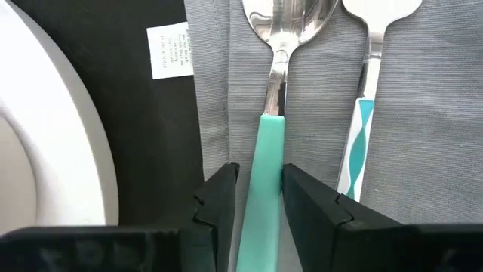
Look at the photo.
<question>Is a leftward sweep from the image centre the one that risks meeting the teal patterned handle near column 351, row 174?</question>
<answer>No.</answer>
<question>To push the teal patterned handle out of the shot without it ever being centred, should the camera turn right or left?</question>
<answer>Left.</answer>
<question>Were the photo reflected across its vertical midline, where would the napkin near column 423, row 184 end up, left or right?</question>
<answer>Left.</answer>
